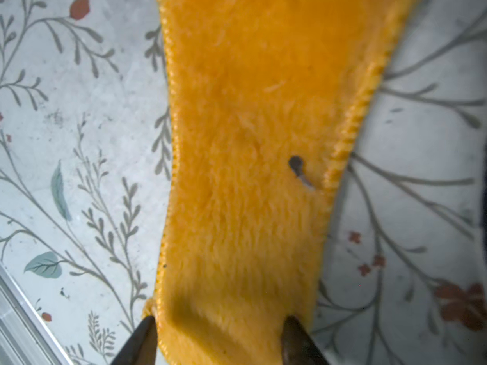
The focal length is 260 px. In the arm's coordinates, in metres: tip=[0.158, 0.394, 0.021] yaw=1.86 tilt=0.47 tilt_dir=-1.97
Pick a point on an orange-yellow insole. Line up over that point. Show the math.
Orange-yellow insole: at (283, 26)
Spot straight below the gripper: (225, 326)
Error right in the image ~ 0.017 m
Error up in the image ~ 0.094 m
Image right, in the arm's axes = (cos(yaw), sin(yaw)) = (cos(1.86), sin(1.86)) = (-0.285, 0.958)
Image up, in the arm's axes = (-sin(yaw), cos(yaw)) = (-0.958, -0.285)
Move = error right * image right + error up * image up = 0.017 * (-0.285, 0.958) + 0.094 * (-0.958, -0.285) = (-0.095, -0.011) m
New position = tip + move = (0.158, 0.394) + (-0.095, -0.011) = (0.063, 0.383) m
Distance to move = sqrt((-0.095)**2 + (-0.011)**2) = 0.096 m
Lined up already (within 0.02 m)? 0.096 >= 0.02, so no
